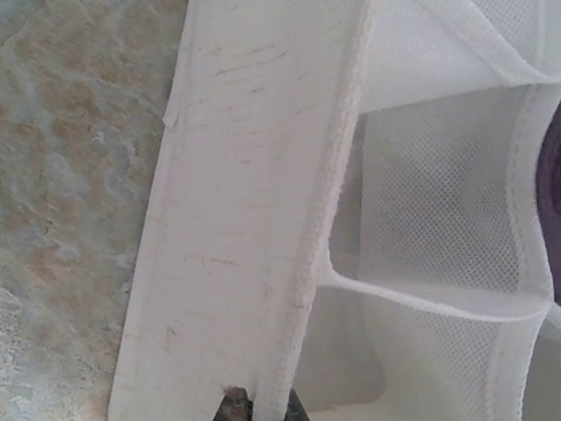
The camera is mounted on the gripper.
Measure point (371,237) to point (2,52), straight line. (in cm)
12.7 cm
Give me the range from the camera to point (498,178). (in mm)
146 mm
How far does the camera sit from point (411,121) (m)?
0.169 m
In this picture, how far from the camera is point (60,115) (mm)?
151 mm
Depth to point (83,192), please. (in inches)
6.1 in
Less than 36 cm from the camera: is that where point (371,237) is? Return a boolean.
true
